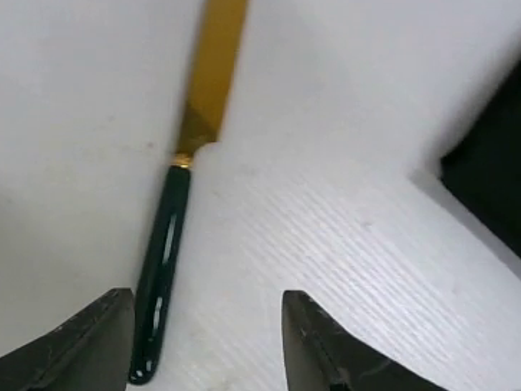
The arm's lateral step to align the jaws with the gold-bladed knife near (198, 132) is 0.9 centimetres left.
